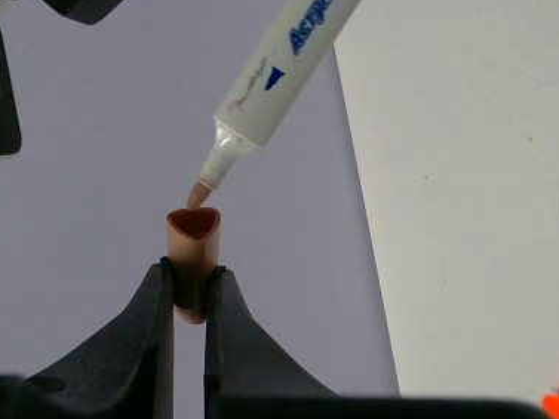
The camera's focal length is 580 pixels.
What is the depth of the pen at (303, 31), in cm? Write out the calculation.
Physical span ≈ 1.2 cm
Endpoints: (279, 15), (329, 48)
Apparent span = sqrt((329 - 279)^2 + (48 - 15)^2) = 60 px
Depth = focal length * physical span / apparent span = 580 * 1.2 / 60 = 11.6 cm
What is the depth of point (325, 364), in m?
0.685
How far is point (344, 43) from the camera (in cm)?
69.8
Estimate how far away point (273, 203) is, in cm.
70.2
